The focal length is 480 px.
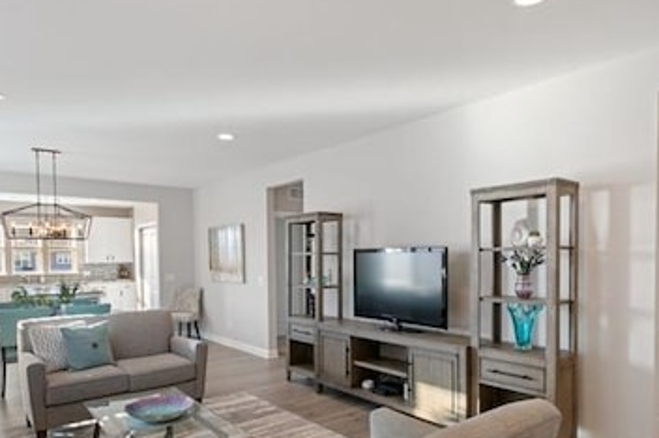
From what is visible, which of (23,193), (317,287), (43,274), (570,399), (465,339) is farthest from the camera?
(43,274)

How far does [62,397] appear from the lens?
135 inches

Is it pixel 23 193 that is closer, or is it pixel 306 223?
pixel 306 223

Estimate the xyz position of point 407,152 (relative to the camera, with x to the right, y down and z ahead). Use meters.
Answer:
(0.72, -0.59, 4.62)

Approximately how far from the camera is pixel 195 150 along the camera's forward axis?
5.62 m

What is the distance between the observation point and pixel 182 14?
2572 millimetres

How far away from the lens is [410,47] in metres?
3.00

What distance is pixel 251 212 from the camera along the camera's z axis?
6935 mm

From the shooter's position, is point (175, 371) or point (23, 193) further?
point (23, 193)

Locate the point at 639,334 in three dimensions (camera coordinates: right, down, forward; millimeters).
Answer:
(1923, 726, 2945)

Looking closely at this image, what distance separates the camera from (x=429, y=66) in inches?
129

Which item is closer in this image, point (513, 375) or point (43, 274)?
point (513, 375)

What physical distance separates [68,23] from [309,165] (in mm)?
3405

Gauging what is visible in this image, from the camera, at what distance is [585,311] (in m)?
3.22

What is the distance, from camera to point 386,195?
4.80 meters

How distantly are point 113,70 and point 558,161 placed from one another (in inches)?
120

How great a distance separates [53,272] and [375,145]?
309 inches

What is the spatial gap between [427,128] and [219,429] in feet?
10.1

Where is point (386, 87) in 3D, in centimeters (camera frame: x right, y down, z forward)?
(41, -92, 365)

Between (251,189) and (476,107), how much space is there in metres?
3.74

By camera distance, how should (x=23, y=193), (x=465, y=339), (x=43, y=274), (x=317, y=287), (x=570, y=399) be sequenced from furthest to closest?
(x=43, y=274) → (x=23, y=193) → (x=317, y=287) → (x=465, y=339) → (x=570, y=399)

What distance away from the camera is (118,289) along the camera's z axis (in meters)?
10.0

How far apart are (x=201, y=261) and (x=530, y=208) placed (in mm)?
5986
